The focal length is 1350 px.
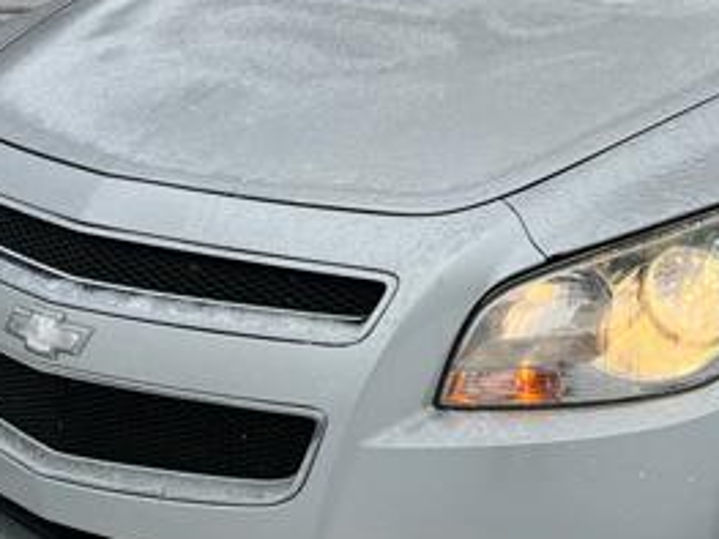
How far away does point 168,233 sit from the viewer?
1794mm

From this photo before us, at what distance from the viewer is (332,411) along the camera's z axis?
168 centimetres

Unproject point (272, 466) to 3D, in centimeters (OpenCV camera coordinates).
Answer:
(-11, 25, 176)

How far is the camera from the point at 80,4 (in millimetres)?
2736

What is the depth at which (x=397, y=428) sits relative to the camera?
5.50 ft

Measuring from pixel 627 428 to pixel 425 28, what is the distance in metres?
0.89

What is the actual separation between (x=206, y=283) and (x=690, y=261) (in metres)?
0.62

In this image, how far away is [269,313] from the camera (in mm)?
1728

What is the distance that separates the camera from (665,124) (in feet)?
6.09

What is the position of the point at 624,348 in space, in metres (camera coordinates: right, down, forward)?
(0.34, 0.10, 1.70)

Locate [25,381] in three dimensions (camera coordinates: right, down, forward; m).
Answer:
(-0.45, 0.15, 1.94)

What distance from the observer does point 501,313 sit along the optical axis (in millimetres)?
1689

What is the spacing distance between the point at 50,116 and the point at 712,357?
42.7 inches

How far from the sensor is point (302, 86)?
209 cm

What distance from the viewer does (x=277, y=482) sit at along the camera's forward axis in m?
1.76
